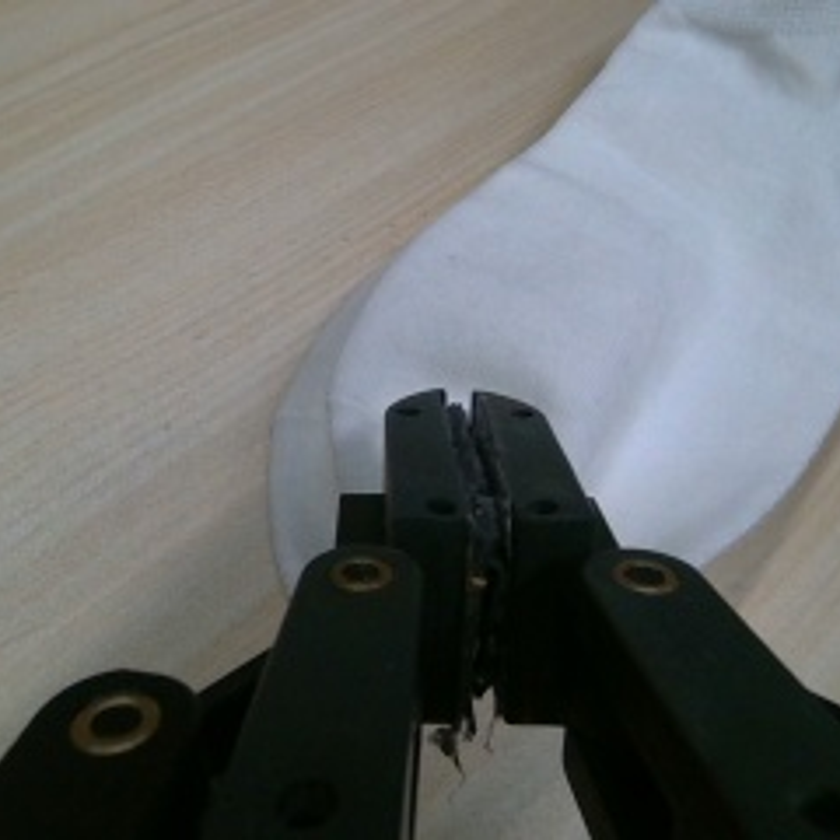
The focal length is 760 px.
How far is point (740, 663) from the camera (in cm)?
5.9
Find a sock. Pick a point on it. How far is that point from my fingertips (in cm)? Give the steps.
Where the fingertips would meet: at (460, 470), depth ≈ 11.4 cm
Sock: at (659, 285), depth ≈ 15.3 cm
Forward = object depth - fingertip depth = 15.3 - 11.4 = 3.9 cm
Right of the fingertips ≈ 4.4 cm
Down from the fingertips ≈ -3.5 cm
Total distance = √(forward² + right² + down²) = √(3.9² + 4.4² + (-3.5)²) = 6.8 cm
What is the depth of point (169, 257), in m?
0.150
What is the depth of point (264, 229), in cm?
15.7
